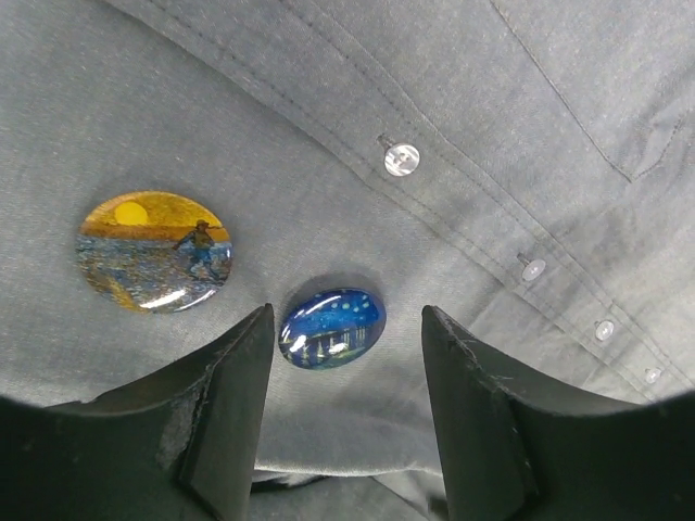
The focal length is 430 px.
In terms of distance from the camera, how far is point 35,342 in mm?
120

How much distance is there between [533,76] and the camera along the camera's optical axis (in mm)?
140

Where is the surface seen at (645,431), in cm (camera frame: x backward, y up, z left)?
(-4.2, -1.7, -2.9)

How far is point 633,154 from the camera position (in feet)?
0.57

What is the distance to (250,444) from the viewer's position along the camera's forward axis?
114 mm

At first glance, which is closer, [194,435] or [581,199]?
[194,435]

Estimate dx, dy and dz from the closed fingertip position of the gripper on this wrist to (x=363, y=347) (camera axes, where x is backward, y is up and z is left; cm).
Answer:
(-1.3, -1.4, -0.6)

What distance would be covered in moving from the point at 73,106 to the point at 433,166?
0.336 feet

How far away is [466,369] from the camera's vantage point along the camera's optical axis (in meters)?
0.09

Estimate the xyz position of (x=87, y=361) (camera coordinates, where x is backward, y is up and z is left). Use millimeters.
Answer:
(-128, -30, 81)

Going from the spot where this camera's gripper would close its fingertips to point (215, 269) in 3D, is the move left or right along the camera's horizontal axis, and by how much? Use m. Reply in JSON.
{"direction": "left", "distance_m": 0.038}

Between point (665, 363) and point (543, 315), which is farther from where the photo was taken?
point (665, 363)

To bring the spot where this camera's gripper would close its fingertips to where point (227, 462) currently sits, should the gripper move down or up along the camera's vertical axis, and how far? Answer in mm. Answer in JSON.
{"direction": "down", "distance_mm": 27}

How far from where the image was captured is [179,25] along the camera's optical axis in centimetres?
8.8

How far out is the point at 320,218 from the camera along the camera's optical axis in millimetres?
132

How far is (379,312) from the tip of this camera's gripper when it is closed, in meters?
0.01

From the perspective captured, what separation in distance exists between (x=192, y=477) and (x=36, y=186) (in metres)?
0.08

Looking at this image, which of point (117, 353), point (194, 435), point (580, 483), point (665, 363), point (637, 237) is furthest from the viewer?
point (665, 363)

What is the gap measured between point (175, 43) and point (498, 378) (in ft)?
0.33

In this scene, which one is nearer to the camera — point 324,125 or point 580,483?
point 580,483

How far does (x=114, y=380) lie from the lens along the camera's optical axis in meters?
0.14

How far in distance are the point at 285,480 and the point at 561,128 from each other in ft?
0.61

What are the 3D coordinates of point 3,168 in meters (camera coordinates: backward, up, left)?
(-0.098, 0.022, 0.081)

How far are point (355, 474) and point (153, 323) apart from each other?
118 mm

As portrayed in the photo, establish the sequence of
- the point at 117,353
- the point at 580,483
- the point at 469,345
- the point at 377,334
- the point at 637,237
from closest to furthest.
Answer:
the point at 580,483
the point at 469,345
the point at 117,353
the point at 377,334
the point at 637,237

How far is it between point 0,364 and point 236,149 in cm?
9.1

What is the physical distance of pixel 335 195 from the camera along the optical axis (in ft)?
0.43
